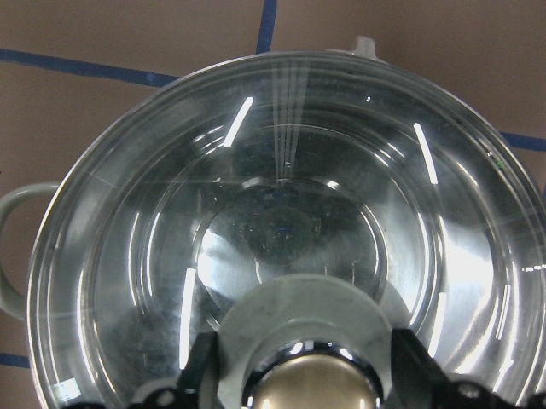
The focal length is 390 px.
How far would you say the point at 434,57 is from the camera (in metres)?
0.29

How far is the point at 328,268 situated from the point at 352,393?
0.16 m

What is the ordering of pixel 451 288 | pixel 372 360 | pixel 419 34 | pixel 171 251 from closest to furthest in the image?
1. pixel 372 360
2. pixel 451 288
3. pixel 171 251
4. pixel 419 34

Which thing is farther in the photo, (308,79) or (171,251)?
(171,251)

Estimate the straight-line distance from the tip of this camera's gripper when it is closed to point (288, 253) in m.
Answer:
0.13

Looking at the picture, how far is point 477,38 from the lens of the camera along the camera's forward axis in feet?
0.96

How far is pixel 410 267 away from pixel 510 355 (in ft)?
0.24

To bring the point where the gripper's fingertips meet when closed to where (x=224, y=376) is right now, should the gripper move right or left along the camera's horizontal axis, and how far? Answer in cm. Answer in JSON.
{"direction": "left", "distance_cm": 3.1}

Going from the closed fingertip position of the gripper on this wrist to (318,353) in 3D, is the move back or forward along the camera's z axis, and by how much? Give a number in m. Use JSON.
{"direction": "back", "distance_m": 0.034}

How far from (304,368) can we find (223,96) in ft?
0.38

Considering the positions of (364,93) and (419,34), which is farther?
(419,34)

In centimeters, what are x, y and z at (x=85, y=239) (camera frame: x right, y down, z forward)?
(-9.2, 1.8, 18.9)

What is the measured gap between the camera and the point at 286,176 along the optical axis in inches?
10.56

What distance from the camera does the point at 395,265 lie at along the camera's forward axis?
10.14 inches

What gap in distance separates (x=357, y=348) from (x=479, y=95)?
0.25 meters

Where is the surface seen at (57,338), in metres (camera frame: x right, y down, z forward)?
(-0.103, 0.064, 0.183)

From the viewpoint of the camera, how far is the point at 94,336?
201mm

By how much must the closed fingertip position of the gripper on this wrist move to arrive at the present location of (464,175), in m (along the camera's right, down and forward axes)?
(0.078, -0.073, 0.029)

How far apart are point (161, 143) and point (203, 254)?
0.384 feet

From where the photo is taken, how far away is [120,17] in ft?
0.94

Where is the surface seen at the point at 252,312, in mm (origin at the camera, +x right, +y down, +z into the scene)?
(-10, 41, 148)

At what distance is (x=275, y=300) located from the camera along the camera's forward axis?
5.81 inches

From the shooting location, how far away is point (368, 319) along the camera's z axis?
14.8cm

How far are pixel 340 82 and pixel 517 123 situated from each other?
0.20 meters

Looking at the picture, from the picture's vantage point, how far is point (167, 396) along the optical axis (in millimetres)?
105

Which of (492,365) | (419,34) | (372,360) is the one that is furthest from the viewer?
(419,34)
